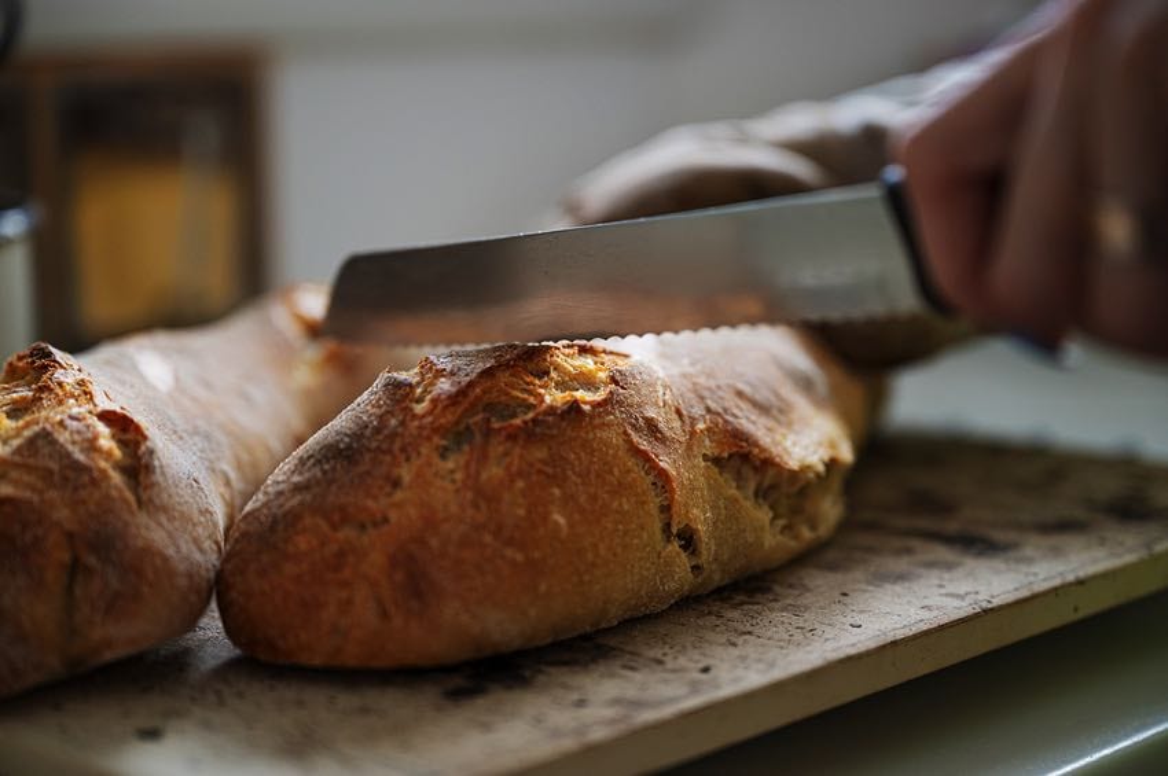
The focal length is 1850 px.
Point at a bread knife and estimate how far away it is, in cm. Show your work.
Position in the image: (647, 276)
Endpoints: (329, 309), (917, 249)
Size in the image = √((917 − 329)² + (309 − 249)²) = 591 px
True size ≈ 19.0 cm
Distance = focal length × true size / size in the image = 1850 × 19.0 / 591 = 59.5 cm
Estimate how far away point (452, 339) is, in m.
0.573
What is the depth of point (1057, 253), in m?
0.692
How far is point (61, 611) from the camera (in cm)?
50.1
